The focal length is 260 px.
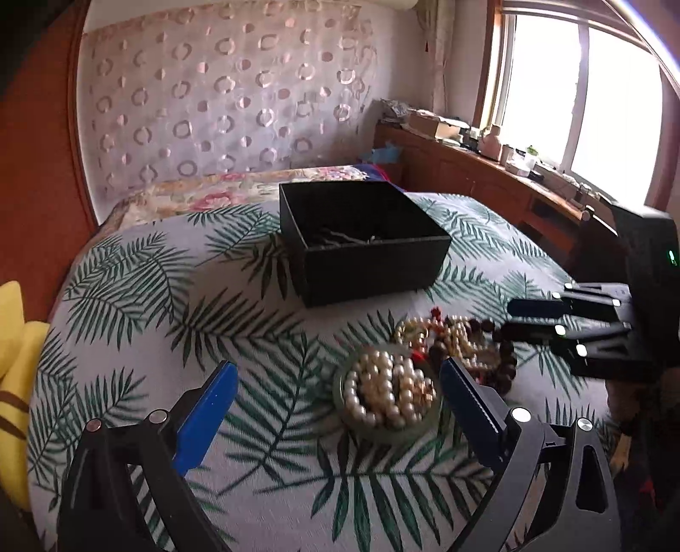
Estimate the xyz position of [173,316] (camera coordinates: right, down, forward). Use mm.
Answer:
(-135, 23, 182)

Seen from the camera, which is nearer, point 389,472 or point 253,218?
point 389,472

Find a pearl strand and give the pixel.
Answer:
(385, 393)

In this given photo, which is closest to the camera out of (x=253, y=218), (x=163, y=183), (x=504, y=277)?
(x=504, y=277)

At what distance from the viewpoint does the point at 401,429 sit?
0.132 m

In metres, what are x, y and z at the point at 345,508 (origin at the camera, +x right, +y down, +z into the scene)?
(0.003, 0.115, 0.101)

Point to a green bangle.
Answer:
[389,435]

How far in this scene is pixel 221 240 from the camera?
266 millimetres

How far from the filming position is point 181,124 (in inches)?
52.99

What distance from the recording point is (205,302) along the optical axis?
7.78 inches

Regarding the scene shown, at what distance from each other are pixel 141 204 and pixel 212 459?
3.982ft

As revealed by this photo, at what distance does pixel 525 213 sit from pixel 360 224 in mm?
1227

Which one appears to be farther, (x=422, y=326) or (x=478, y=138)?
(x=478, y=138)

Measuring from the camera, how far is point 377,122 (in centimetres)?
194.5

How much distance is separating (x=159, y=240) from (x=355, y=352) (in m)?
0.266

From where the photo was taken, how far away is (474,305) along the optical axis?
0.743 feet

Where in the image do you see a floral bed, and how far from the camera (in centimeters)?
(238, 191), 107.9 centimeters

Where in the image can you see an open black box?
[361, 238]

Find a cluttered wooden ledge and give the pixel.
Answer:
[489, 166]

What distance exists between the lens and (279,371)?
162mm

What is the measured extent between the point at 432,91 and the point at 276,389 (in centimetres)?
232.7

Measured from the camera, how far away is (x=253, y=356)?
0.168 metres
